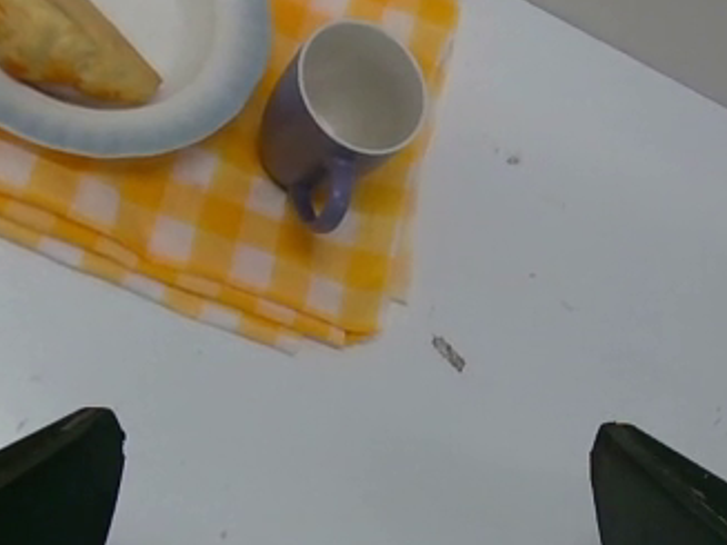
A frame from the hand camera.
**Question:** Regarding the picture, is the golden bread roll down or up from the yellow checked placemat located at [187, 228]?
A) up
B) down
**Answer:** A

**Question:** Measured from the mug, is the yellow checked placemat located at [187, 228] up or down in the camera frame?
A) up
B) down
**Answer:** B

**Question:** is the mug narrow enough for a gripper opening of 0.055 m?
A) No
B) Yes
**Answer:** A

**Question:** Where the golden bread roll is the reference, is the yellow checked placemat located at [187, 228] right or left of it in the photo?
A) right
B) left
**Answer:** A

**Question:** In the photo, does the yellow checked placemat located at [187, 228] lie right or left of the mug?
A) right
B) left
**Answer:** B

